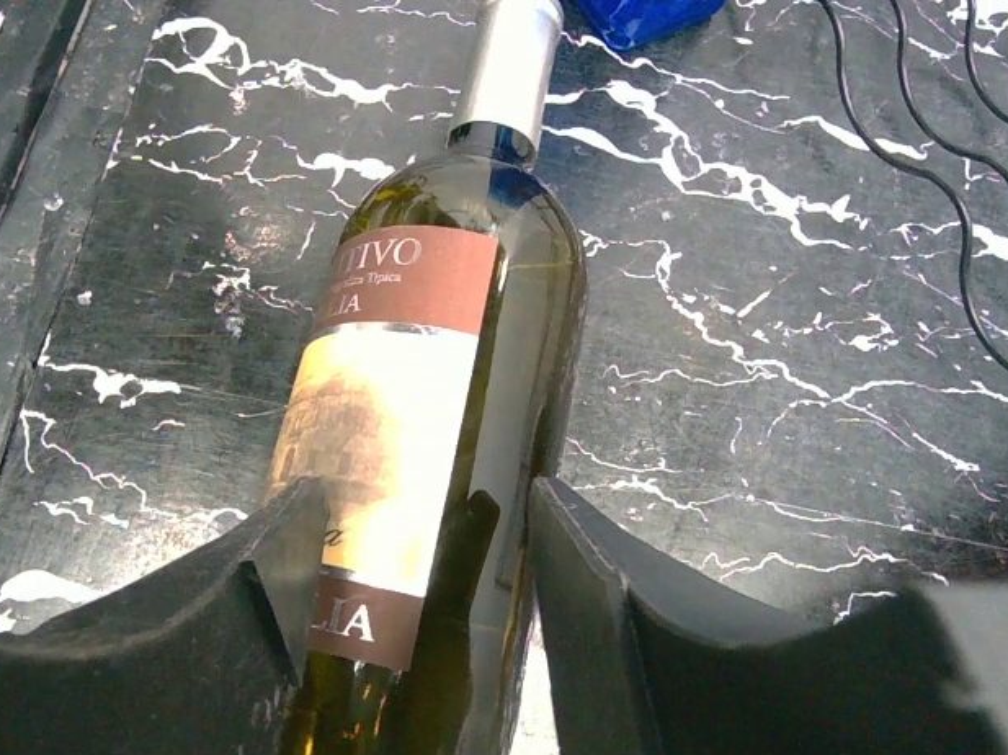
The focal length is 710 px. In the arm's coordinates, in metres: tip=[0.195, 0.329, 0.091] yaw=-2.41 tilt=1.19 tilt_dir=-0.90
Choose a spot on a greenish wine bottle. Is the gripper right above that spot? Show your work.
Greenish wine bottle: pixel (427, 412)
Where the gripper would land: (424, 492)
Error right in the picture ≈ 0.000 m
Error up in the picture ≈ 0.017 m
Picture right, in the arm's axes = (cos(yaw), sin(yaw)) = (cos(-2.41), sin(-2.41)) = (-0.744, -0.668)
Picture up, in the arm's axes = (-sin(yaw), cos(yaw)) = (0.668, -0.744)
Move = error right × picture right + error up × picture up = 0.000 × (-0.744, -0.668) + 0.017 × (0.668, -0.744) = (0.011, -0.013) m
Goal = tip + move = (0.195, 0.329) + (0.011, -0.013) = (0.206, 0.316) m
Length of the move = √(0.011² + (-0.013)²) = 0.017 m
Lined up (within 0.02 m)? 0.017 < 0.02, so yes
